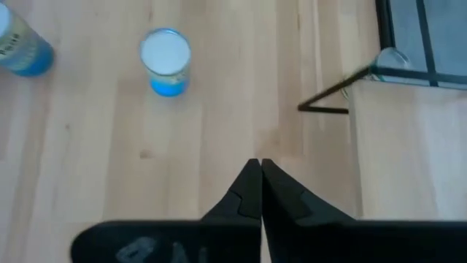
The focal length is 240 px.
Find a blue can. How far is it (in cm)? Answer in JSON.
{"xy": [166, 61], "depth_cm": 32.0}
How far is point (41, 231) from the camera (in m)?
0.34
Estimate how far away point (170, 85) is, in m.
0.35
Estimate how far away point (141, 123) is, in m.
0.39
